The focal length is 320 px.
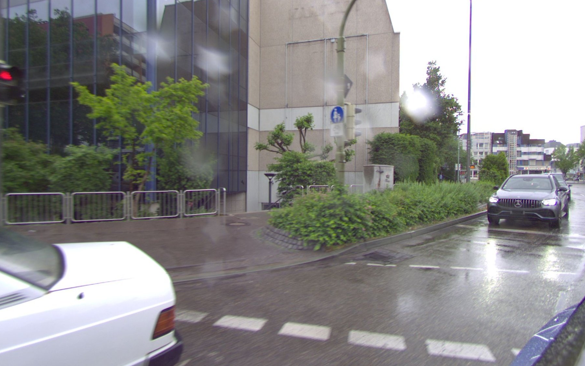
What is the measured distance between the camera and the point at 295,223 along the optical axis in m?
7.15

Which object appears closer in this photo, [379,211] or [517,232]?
[379,211]

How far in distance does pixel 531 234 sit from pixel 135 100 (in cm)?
1145

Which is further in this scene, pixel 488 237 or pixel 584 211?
pixel 584 211

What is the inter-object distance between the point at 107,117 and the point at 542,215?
12679 mm

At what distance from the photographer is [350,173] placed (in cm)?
2331

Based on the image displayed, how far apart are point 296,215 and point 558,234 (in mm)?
6959

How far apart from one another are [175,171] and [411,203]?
7.37 meters

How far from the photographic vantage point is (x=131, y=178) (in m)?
11.0

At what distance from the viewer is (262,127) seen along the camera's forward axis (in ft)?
82.1

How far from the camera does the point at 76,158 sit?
9.08 meters

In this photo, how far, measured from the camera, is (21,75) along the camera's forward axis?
4440 millimetres

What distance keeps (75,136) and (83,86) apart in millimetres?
7781

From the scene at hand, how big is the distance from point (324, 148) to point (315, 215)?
1720cm

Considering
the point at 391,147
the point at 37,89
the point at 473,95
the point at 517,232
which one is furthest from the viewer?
the point at 473,95

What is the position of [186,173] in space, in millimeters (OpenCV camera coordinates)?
(-3437, -302, 10422)

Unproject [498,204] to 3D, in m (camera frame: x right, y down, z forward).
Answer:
(6.65, 0.67, 10.61)

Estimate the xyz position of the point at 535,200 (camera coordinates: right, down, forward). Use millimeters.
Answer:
(7355, 522, 9986)

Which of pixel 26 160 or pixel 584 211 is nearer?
pixel 26 160

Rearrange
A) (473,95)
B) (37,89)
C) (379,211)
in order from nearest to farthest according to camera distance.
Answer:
(379,211) → (37,89) → (473,95)

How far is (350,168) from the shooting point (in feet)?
76.3

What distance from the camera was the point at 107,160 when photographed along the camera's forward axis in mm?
9606

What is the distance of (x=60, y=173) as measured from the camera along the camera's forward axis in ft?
29.9
